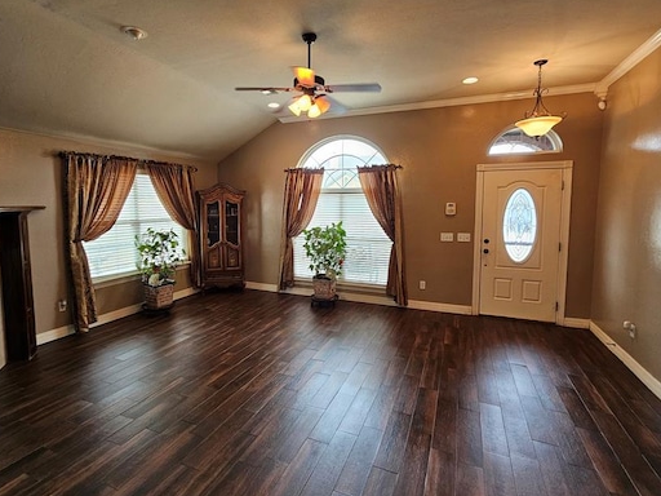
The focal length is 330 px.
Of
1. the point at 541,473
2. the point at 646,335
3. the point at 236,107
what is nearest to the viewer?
the point at 541,473

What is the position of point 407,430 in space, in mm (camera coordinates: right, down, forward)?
(517, 1253, 2410)

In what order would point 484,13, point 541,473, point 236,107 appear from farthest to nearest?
point 236,107 > point 484,13 > point 541,473

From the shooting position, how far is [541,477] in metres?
2.05

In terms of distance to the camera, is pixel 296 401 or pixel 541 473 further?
pixel 296 401

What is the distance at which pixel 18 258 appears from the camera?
10.5 ft

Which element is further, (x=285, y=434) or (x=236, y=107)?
(x=236, y=107)

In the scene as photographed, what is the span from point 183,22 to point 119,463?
3129 millimetres

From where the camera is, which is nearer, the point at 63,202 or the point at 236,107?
the point at 63,202

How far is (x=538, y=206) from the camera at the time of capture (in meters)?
4.49

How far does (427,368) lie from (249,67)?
355cm

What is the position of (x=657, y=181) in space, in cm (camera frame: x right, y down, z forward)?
(278, -58, 299)

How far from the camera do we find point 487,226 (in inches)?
186

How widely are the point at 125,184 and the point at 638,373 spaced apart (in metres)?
6.03

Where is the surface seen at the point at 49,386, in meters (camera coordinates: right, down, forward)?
(-2.41, 1.18, 2.77)

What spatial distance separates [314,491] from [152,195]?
15.3 feet

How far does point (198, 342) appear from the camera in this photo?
3.73 m

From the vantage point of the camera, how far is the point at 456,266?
4.92 meters

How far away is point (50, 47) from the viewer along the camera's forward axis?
8.32 ft

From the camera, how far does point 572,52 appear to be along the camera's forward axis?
128 inches

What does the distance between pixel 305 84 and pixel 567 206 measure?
3.73 metres

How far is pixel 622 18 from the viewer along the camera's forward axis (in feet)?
8.70

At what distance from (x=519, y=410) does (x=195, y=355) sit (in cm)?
292
